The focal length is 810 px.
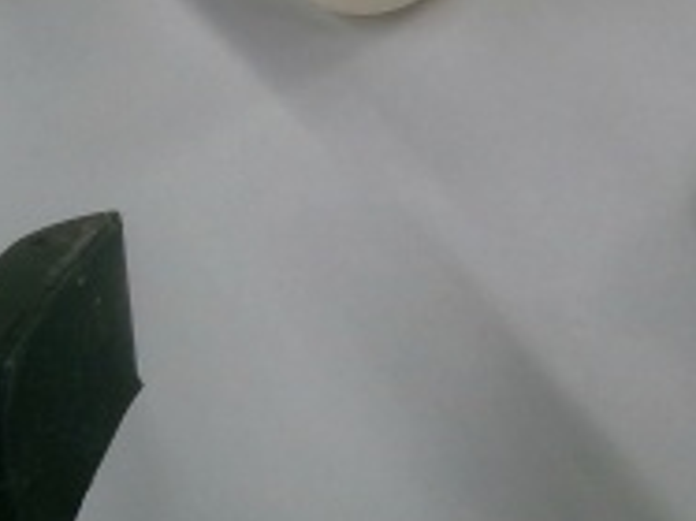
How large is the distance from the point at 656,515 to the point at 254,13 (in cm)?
15.3

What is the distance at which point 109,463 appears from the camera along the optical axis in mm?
160

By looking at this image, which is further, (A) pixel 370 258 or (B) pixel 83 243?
(A) pixel 370 258

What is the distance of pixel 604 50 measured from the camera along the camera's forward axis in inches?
7.32

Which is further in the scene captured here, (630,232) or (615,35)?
(615,35)

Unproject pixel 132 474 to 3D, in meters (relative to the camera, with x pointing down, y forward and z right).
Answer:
(0.041, 0.158, -0.041)

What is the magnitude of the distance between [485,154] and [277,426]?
74 millimetres

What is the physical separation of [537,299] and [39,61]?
14.9 centimetres

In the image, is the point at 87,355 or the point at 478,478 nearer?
the point at 87,355

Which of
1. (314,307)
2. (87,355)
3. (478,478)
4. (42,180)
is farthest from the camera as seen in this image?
(42,180)

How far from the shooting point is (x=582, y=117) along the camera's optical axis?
179 mm

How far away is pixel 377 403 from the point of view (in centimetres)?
15.5

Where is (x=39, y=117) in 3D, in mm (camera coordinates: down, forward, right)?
(-37, 209, -79)

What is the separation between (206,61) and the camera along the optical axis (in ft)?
0.68

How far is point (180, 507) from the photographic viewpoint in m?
0.15

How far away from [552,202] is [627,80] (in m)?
0.04

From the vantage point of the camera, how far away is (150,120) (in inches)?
7.92

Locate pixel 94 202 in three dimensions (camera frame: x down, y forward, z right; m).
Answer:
(-0.014, 0.192, -0.059)

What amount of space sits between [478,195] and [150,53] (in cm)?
9.8

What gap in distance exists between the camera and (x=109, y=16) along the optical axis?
223 mm

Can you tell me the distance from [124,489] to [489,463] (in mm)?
69

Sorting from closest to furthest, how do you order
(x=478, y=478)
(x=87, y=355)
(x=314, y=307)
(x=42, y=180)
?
(x=87, y=355)
(x=478, y=478)
(x=314, y=307)
(x=42, y=180)

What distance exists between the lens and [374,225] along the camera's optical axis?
6.87 inches
